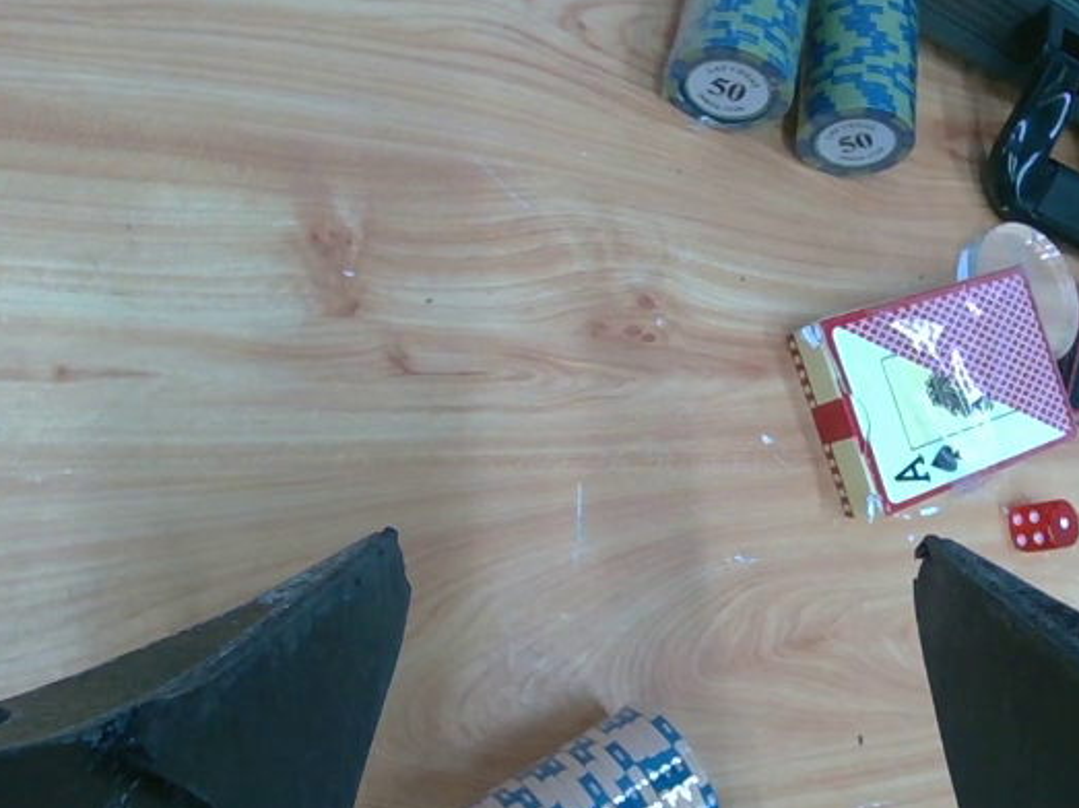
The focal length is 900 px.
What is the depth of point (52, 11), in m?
0.215
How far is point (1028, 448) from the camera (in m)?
0.305
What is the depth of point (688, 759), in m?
0.214
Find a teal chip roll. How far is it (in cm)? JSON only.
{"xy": [745, 9], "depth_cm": 26.7}
